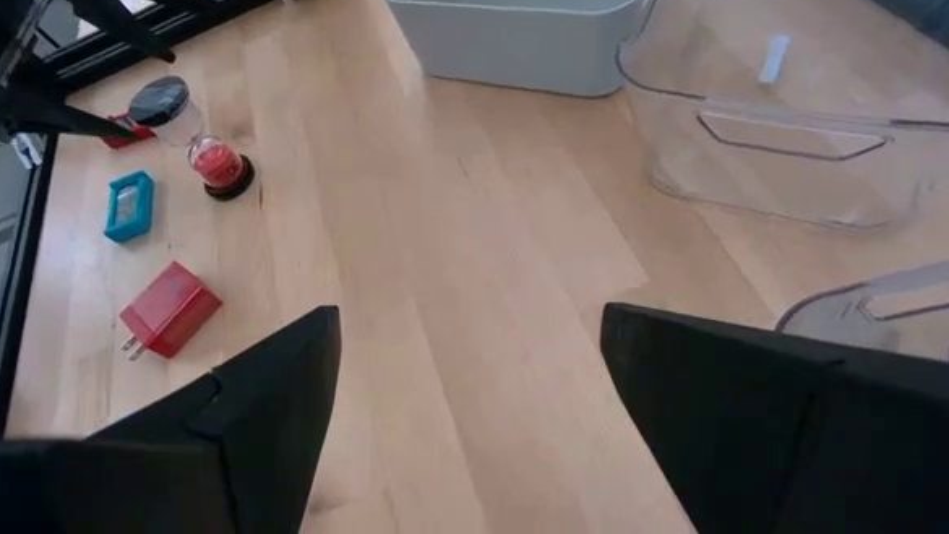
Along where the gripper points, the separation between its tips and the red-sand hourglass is 29 cm.
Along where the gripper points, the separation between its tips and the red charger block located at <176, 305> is 24 cm.
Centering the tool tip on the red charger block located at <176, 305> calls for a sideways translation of 19 cm to the left.
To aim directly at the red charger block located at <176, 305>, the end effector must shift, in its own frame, down.
